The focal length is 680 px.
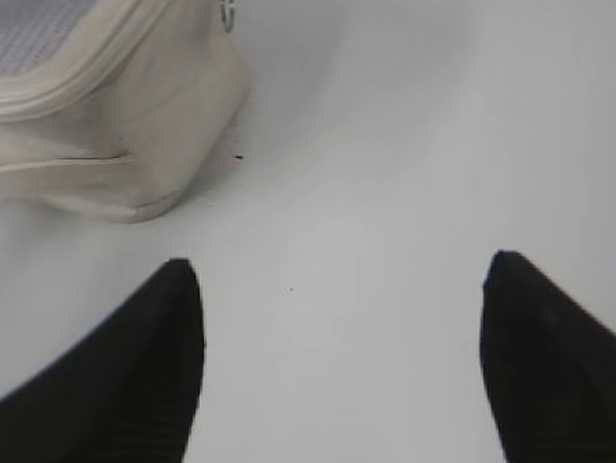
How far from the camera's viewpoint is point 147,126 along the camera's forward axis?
0.330 m

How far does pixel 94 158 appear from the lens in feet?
1.070

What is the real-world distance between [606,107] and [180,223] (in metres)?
0.261

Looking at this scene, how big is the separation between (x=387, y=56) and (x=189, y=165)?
5.64 inches

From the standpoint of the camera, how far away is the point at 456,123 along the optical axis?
404 mm

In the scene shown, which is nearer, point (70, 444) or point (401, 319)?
point (70, 444)

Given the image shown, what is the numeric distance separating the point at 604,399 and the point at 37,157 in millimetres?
292

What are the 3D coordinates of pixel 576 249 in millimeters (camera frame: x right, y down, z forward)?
(147, 10, 370)

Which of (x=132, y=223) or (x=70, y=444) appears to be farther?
(x=132, y=223)

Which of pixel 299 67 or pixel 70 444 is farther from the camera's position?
pixel 299 67

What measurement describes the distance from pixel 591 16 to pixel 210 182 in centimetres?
26.5

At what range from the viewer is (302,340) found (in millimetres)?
365

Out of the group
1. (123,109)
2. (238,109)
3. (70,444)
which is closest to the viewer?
(70,444)

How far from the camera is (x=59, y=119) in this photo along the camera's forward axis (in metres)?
0.281

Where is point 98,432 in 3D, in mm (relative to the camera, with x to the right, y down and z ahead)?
(-22, 21, 78)

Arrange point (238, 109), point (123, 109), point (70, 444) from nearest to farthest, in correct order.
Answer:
point (70, 444)
point (123, 109)
point (238, 109)

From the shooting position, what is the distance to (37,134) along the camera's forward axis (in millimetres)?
295

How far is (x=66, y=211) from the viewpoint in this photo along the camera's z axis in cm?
40.1

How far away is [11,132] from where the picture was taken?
29.6 cm

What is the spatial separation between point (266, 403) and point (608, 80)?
0.276 meters

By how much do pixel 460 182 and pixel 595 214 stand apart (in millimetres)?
77

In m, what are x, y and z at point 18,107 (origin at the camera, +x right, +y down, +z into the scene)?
(-0.108, -0.047, 0.262)

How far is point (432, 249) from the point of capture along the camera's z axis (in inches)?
14.82
